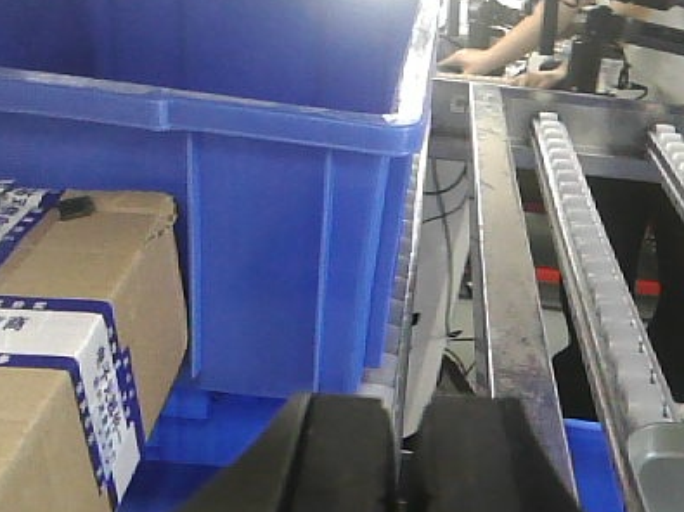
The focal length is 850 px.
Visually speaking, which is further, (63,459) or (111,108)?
(111,108)

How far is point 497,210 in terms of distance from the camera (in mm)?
844

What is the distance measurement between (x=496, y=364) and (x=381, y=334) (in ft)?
0.47

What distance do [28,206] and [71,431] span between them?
0.471ft

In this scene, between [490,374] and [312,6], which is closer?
[490,374]

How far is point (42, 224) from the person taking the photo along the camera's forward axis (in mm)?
374

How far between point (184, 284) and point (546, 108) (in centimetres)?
92.8

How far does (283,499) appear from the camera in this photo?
0.292 ft

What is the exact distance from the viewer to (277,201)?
39.9 centimetres

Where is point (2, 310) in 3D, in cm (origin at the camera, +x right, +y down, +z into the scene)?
(-11.6, 1.9, 30.6)

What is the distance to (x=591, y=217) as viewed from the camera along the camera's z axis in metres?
0.77

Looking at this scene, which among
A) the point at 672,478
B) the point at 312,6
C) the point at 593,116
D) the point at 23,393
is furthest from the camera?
the point at 593,116

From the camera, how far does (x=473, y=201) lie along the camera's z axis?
90.6cm

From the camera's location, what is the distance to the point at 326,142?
37.2 cm

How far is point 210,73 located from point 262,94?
0.171ft

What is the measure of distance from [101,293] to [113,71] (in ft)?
1.83

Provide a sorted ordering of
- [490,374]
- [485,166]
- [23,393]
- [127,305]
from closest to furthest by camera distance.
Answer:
[23,393], [127,305], [490,374], [485,166]

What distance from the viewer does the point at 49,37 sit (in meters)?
0.76

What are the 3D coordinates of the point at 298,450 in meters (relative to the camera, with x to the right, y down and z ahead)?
(-0.005, 0.023, 0.101)

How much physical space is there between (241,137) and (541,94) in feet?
3.10

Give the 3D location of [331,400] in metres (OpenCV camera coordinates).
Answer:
(-0.001, 0.019, 0.115)

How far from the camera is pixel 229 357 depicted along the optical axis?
44.2 centimetres

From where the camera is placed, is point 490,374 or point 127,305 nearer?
point 127,305
